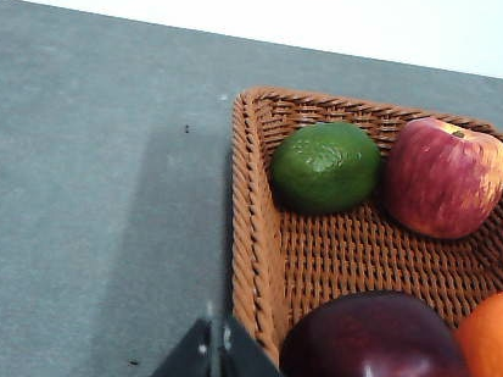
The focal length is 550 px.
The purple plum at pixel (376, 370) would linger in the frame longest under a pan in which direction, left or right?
Right.
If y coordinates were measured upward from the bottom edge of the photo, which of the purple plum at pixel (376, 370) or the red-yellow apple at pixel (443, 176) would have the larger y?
The red-yellow apple.
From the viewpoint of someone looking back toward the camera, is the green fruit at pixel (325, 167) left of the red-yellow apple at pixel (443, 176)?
No.
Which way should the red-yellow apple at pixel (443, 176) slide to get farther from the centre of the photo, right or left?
Right.
